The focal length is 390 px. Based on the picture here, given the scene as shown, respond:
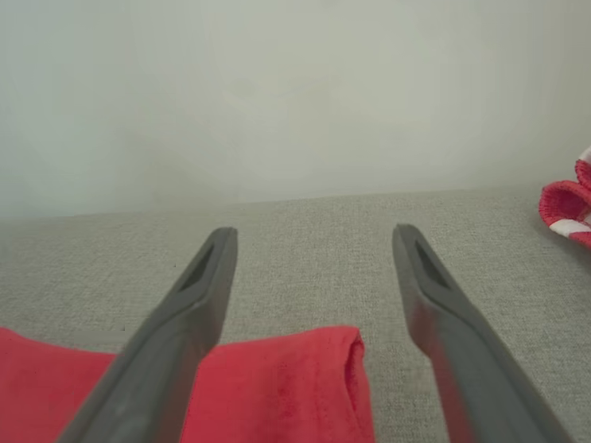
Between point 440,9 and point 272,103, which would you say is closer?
point 440,9

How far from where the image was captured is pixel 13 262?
28.8 cm

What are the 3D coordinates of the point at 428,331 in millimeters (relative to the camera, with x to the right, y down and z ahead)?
(27, 23, 78)

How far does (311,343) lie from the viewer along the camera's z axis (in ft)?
0.56

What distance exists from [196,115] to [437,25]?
0.27 m

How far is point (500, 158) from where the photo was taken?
0.43 meters

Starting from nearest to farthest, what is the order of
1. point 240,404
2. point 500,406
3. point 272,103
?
point 500,406
point 240,404
point 272,103

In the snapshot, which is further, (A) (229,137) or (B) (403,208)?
(A) (229,137)

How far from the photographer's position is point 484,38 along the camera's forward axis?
1.228 ft

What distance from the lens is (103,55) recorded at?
16.80 inches

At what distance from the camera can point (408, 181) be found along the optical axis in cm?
45.9

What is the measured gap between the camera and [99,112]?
0.46 m

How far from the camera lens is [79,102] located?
0.46m

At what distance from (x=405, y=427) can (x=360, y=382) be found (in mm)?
23

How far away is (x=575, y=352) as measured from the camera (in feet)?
0.52

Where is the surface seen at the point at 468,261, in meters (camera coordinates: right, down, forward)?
(0.100, 0.023, 0.220)

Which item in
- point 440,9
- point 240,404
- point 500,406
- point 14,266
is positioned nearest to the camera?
point 500,406

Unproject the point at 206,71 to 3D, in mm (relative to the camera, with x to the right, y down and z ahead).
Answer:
(-95, -159, 423)

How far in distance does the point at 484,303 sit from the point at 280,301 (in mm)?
106

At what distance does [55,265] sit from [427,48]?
0.38 meters

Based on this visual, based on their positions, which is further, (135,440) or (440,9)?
(440,9)

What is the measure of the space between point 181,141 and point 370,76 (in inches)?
8.89

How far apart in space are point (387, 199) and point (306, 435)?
0.678 ft
